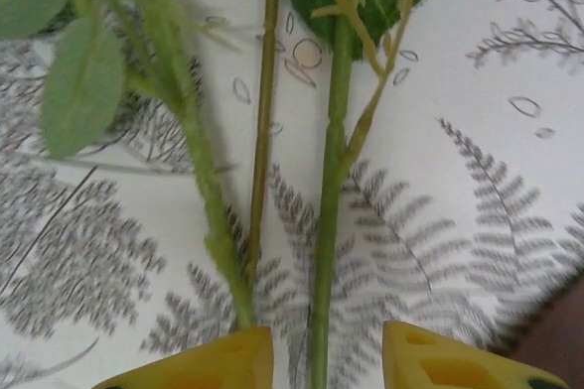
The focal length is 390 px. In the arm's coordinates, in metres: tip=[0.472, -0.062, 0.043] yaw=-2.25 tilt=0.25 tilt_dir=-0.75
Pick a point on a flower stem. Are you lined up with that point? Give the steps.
Flower stem: at (326, 275)
Spot straight below the gripper: (322, 301)
Error right in the picture ≈ 0.002 m
Error up in the picture ≈ 0.009 m
Picture right, in the arm's axes = (cos(yaw), sin(yaw)) = (cos(-2.25), sin(-2.25)) = (-0.628, -0.778)
Picture up, in the arm's axes = (-sin(yaw), cos(yaw)) = (0.778, -0.628)
Move = error right × picture right + error up × picture up = 0.002 × (-0.628, -0.778) + 0.009 × (0.778, -0.628) = (0.006, -0.007) m
Goal = tip + move = (0.472, -0.062) + (0.006, -0.007) = (0.478, -0.069) m
Length of the move = √(0.006² + (-0.007)²) = 0.009 m
Lined up (within 0.02 m)? 0.009 < 0.02, so yes
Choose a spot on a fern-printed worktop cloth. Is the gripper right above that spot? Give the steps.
Fern-printed worktop cloth: at (487, 190)
Spot straight below the gripper: (322, 301)
Error right in the picture ≈ 0.046 m
Error up in the picture ≈ 0.033 m
Picture right, in the arm's axes = (cos(yaw), sin(yaw)) = (cos(-2.25), sin(-2.25)) = (-0.628, -0.778)
Picture up, in the arm's axes = (-sin(yaw), cos(yaw)) = (0.778, -0.628)
Move = error right × picture right + error up × picture up = 0.046 × (-0.628, -0.778) + 0.033 × (0.778, -0.628) = (-0.003, -0.057) m
Goal = tip + move = (0.472, -0.062) + (-0.003, -0.057) = (0.469, -0.119) m
Length of the move = √((-0.003)² + (-0.057)²) = 0.057 m
Lined up (within 0.02 m)? 0.057 ≥ 0.02, so no
